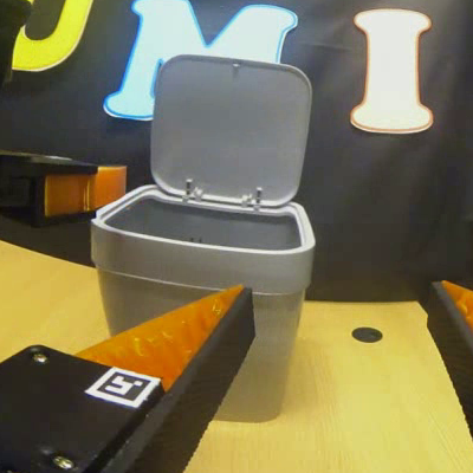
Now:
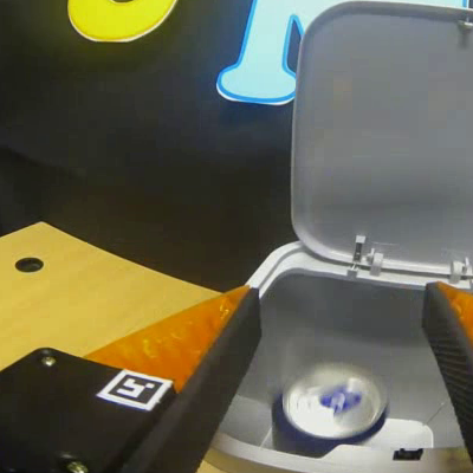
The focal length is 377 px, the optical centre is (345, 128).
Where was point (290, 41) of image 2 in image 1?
[155, 77]
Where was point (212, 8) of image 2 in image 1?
[104, 50]
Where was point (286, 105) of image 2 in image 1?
[149, 122]
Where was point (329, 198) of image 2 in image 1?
[171, 160]
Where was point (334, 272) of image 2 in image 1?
[174, 205]
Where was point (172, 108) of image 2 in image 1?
[72, 122]
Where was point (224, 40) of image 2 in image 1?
[111, 74]
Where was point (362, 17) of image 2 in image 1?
[188, 66]
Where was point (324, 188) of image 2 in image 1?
[169, 155]
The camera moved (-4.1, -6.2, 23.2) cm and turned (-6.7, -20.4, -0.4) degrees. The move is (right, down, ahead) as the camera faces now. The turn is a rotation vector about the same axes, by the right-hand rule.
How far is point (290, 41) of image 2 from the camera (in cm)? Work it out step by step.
In image 1: (155, 77)
Lens distortion: too large to triangulate
Depth by eye ≈ 48.3 cm
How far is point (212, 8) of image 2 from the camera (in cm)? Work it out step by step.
In image 1: (104, 50)
Lens distortion: too large to triangulate
Depth by eye ≈ 49.8 cm
